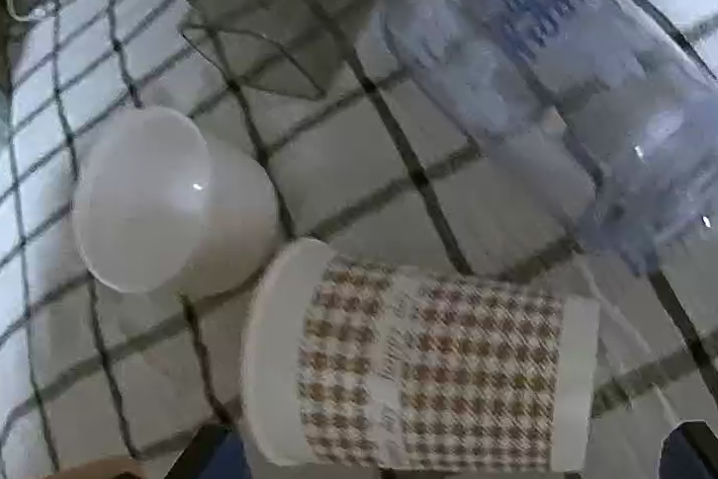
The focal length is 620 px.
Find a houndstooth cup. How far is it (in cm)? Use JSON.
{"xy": [434, 379], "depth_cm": 15.4}
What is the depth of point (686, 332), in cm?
19.0
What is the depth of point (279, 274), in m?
0.170
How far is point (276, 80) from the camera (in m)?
0.278
